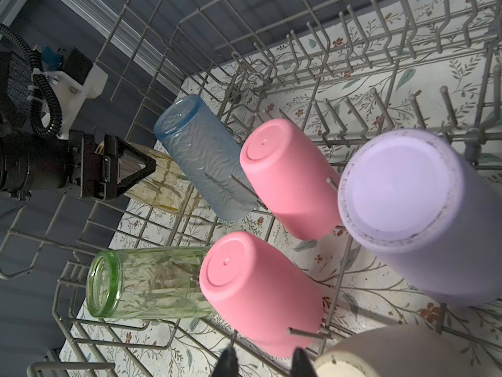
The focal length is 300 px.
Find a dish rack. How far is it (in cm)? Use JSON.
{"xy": [492, 25], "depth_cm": 32.8}
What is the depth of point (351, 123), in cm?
40.6
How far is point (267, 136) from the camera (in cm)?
27.4
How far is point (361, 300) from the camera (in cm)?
30.4
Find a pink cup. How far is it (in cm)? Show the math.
Location: (286, 167)
Endpoints: (256, 129), (332, 230)
Span in pixels = √((332 - 256)² + (230 - 129)²) = 126 px
Actual span ≈ 11.8 cm
Depth = focal length × actual span / span in pixels = 300 × 11.8 / 126 = 28.1 cm
